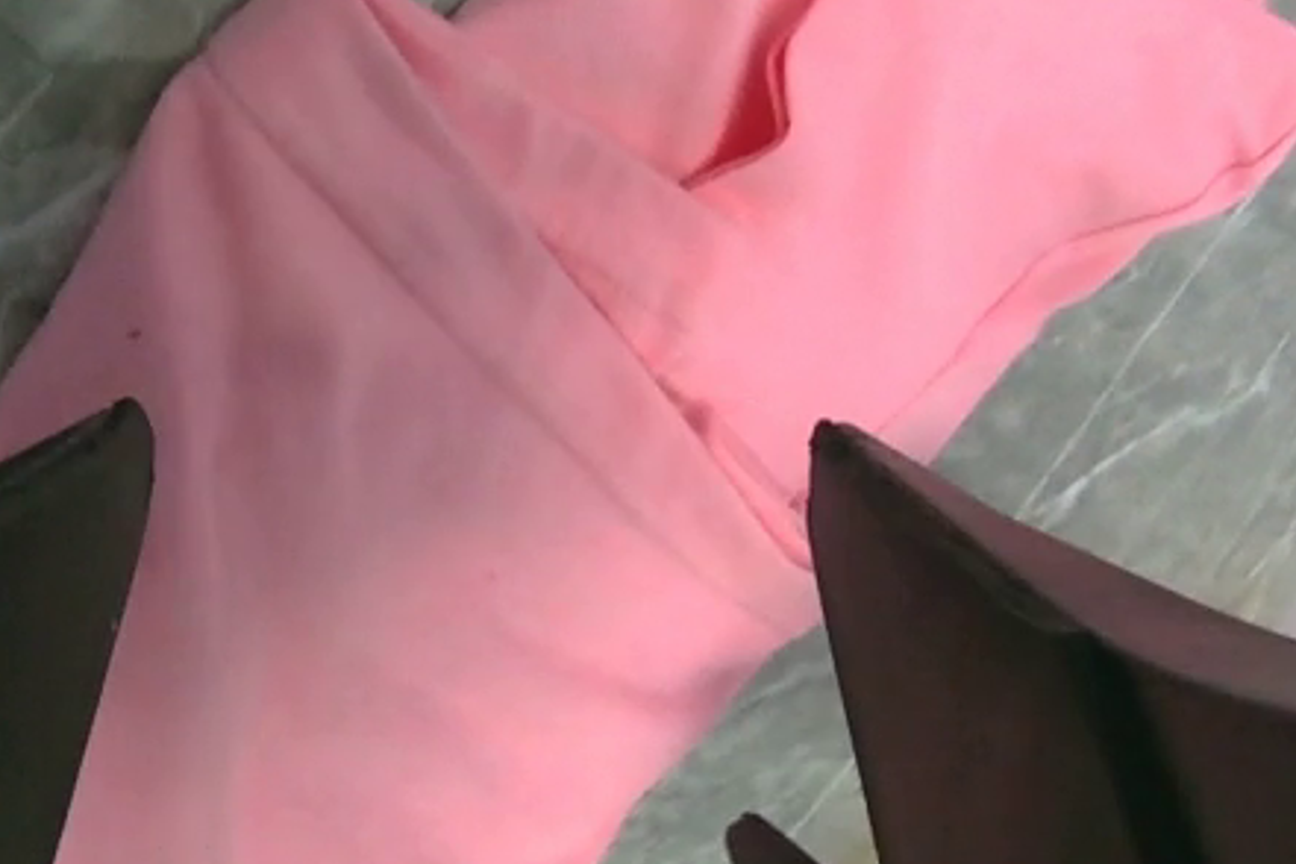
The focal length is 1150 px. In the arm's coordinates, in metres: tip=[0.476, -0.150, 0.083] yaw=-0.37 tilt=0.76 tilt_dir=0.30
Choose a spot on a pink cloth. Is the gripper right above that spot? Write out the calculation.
Pink cloth: pixel (483, 310)
Going straight down, the gripper lands at: (295, 300)
Gap right in the picture ≈ 0.034 m
Gap up in the picture ≈ -0.009 m
Picture right, in the arm's axes = (cos(yaw), sin(yaw)) = (cos(-0.37), sin(-0.37)) = (0.932, -0.362)
Picture up, in the arm's axes = (-sin(yaw), cos(yaw)) = (0.362, 0.932)
Move = gap right * picture right + gap up * picture up = 0.034 * (0.932, -0.362) + (-0.009) * (0.362, 0.932) = (0.028, -0.021) m
Goal = tip + move = (0.476, -0.150) + (0.028, -0.021) = (0.504, -0.171) m
Length of the move = sqrt(0.028^2 + (-0.021)^2) = 0.035 m
Lined up (within 0.02 m)? 0.035 >= 0.02, so no
